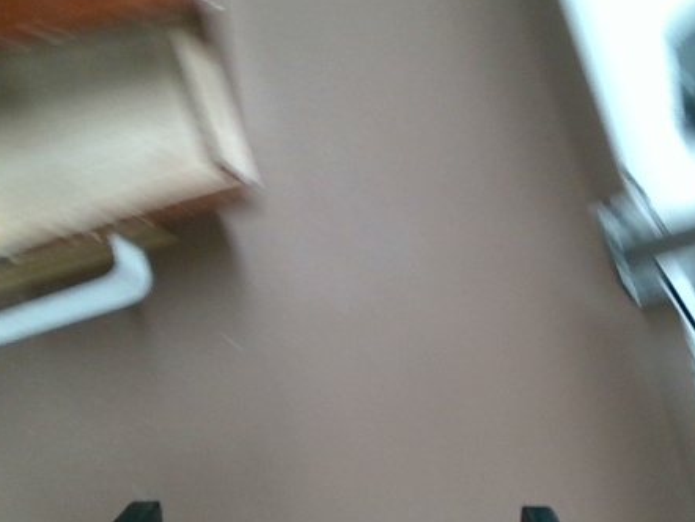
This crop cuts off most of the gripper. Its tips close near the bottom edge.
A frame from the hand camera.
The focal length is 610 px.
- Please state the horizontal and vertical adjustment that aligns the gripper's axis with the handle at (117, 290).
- 209 mm left and 28 mm up, roughly.
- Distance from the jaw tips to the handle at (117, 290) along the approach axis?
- Roughly 343 mm.
